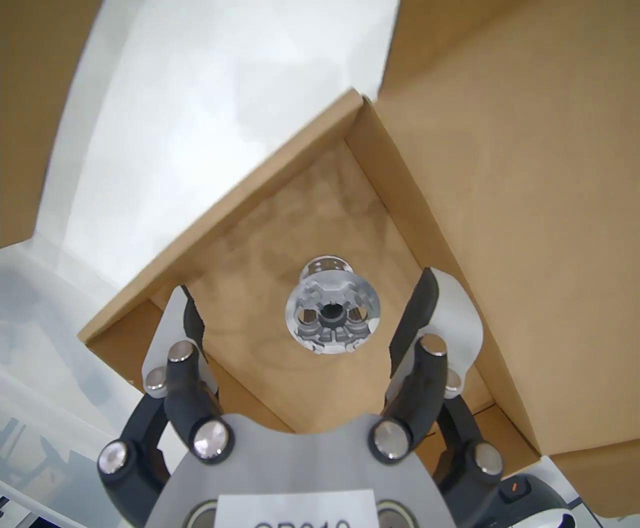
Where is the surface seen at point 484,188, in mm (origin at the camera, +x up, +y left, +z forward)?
(32, -75, 99)

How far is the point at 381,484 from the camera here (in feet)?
0.163

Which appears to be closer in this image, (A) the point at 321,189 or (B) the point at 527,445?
(A) the point at 321,189

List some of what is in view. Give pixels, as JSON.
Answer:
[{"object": "metal hub", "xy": [330, 320]}]

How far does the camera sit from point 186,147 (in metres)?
0.168

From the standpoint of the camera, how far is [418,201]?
114 millimetres

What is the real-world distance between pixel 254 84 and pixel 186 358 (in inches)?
6.59

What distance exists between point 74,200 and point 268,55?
0.610 feet

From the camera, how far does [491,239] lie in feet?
0.351

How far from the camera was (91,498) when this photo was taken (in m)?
0.353

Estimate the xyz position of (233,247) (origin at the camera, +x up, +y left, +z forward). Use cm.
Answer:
(1.1, 6.2, 19.2)

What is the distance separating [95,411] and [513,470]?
449 millimetres

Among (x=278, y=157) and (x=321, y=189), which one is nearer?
(x=278, y=157)

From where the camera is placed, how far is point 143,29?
0.142 m

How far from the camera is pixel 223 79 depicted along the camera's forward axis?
0.152m

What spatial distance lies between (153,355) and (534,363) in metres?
0.199

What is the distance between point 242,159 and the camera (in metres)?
0.170

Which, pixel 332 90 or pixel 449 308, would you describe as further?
pixel 332 90
